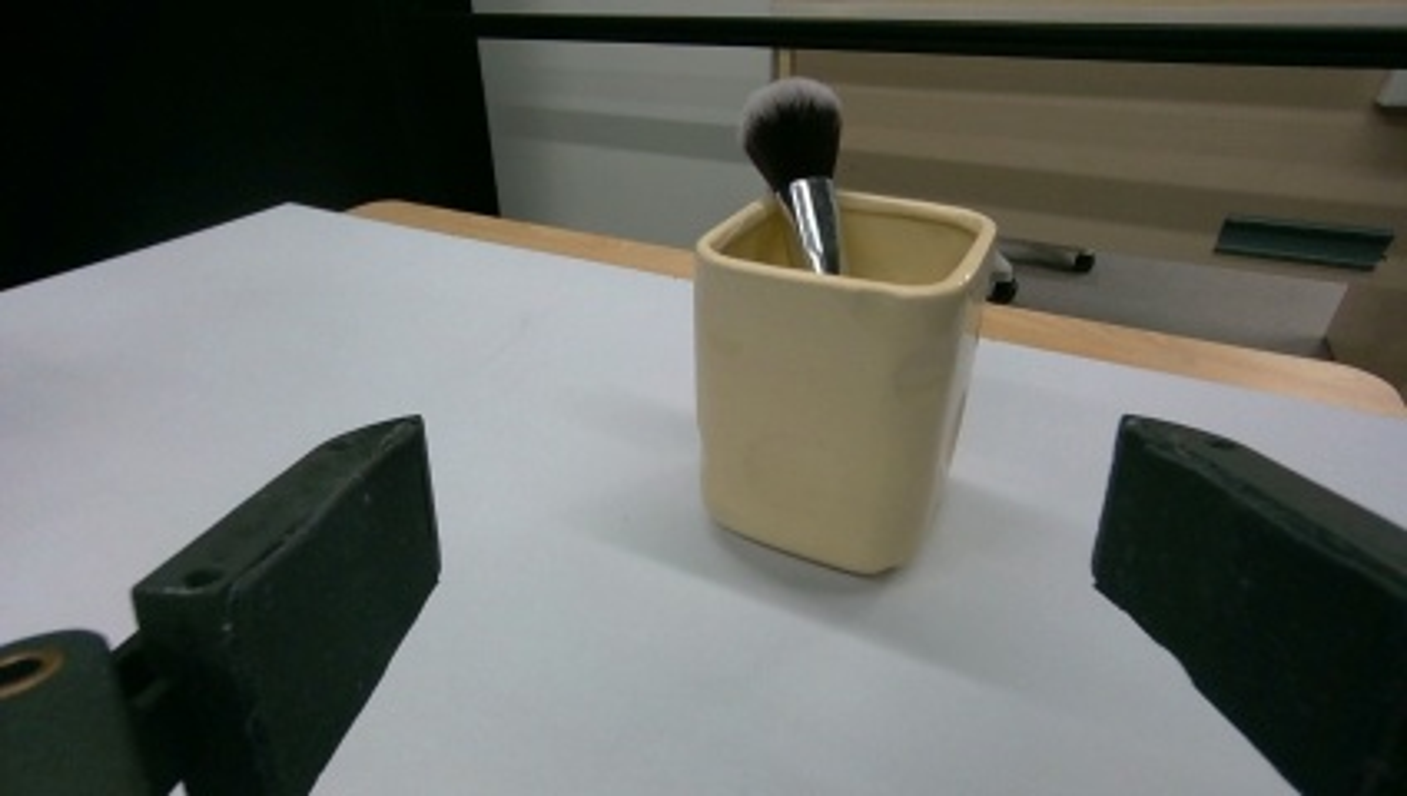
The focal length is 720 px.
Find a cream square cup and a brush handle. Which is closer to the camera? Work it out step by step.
Cream square cup: pixel (834, 356), depth ~ 20.1 cm
Brush handle: pixel (808, 200), depth ~ 24.4 cm
Depths: 20.1 < 24.4
Closer to the camera: cream square cup
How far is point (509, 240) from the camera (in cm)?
61.4
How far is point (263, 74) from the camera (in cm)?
118.2
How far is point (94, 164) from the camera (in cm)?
98.2
